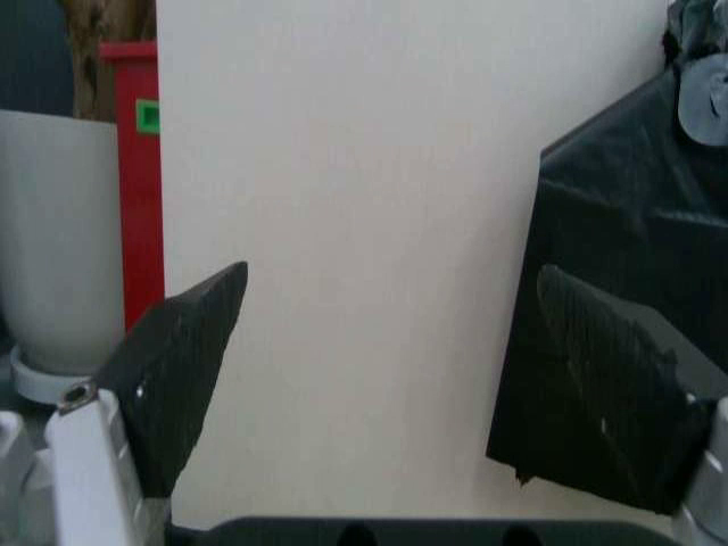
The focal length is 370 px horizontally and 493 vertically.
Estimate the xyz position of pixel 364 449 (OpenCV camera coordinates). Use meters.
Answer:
(0.001, 0.158, 0.451)

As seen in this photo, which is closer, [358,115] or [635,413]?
[635,413]

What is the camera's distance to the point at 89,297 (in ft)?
1.85

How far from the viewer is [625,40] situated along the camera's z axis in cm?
36.3

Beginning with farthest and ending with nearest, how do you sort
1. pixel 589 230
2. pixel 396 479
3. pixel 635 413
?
pixel 396 479, pixel 589 230, pixel 635 413

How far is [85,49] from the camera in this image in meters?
0.68

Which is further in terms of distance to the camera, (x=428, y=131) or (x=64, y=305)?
(x=64, y=305)

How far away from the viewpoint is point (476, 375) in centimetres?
42.3

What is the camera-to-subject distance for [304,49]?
40.4cm

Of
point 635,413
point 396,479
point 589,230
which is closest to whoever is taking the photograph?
point 635,413

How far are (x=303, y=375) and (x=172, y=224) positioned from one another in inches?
8.35

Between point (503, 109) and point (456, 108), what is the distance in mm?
48

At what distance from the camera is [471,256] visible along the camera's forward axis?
405 mm

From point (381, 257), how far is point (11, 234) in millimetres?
579

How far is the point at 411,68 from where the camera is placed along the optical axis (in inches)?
15.42

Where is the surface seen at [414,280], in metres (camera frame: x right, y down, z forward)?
(0.058, 0.002, 0.415)

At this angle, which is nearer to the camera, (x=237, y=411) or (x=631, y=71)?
(x=631, y=71)

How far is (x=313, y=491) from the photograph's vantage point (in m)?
0.46

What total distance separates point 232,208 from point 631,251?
423mm

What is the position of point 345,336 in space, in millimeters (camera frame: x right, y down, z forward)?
(-21, 52, 433)

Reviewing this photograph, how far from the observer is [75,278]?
55.8 cm

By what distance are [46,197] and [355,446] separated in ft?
1.77

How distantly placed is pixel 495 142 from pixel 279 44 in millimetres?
250
